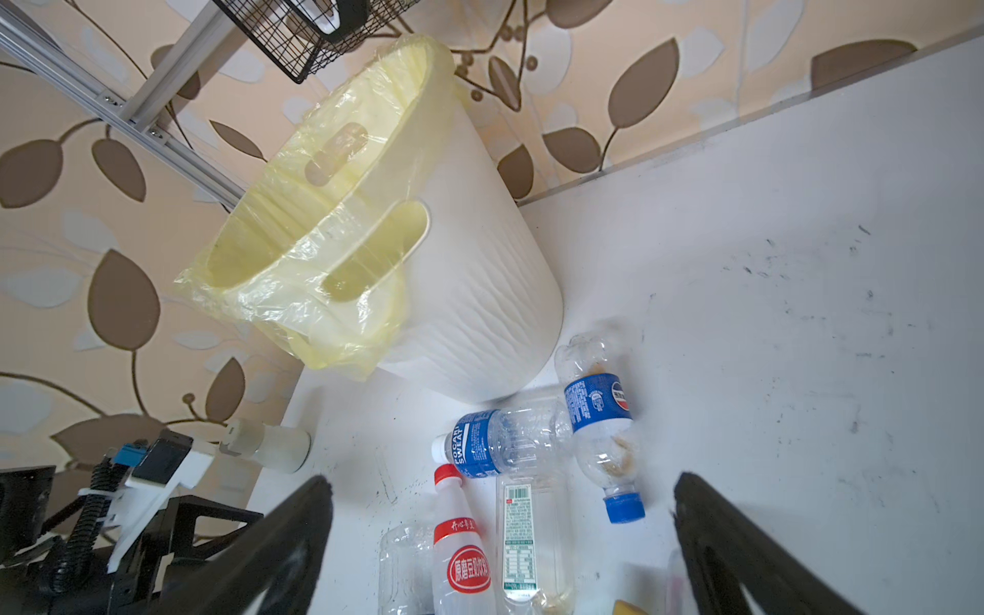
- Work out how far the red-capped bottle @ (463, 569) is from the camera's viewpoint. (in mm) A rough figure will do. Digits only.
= 314
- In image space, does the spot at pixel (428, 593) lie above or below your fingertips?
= below
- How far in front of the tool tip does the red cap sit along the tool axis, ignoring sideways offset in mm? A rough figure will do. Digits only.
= 209
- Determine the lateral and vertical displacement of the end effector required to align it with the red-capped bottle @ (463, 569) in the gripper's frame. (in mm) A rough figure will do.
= left 36, then down 256
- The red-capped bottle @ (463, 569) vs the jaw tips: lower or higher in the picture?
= lower
